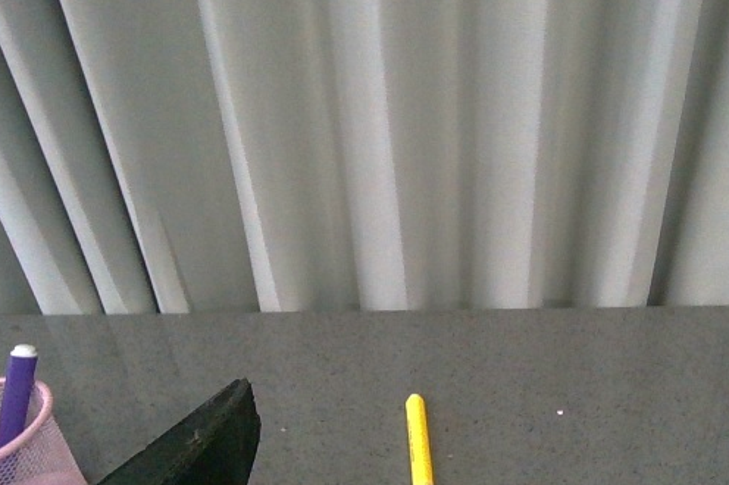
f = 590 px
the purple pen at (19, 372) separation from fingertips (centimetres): 40.6
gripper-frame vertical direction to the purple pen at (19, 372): down
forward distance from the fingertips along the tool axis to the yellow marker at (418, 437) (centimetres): 26.5
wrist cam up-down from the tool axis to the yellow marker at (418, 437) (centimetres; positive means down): 28.5
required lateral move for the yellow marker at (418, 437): left
